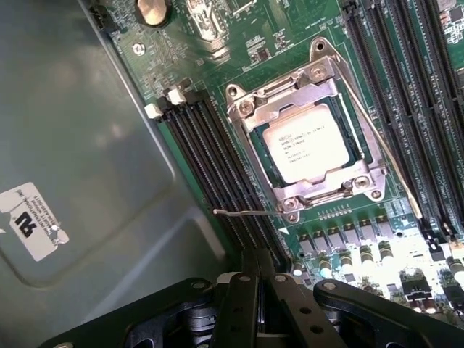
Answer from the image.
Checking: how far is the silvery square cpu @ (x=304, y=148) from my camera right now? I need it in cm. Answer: 17.0 cm
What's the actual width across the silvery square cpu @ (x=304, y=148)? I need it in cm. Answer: 4.2 cm
